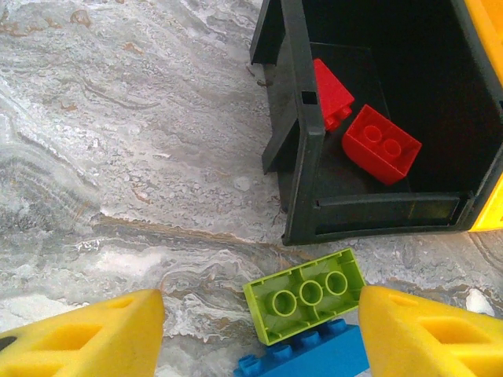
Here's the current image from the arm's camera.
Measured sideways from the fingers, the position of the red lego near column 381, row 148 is 81 millimeters to the right.
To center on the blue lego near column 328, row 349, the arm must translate right.
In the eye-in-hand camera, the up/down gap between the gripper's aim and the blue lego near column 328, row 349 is 62 millimeters down.
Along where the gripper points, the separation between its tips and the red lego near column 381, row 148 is 128 millimeters.
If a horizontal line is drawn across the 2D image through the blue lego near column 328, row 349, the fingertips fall above it.
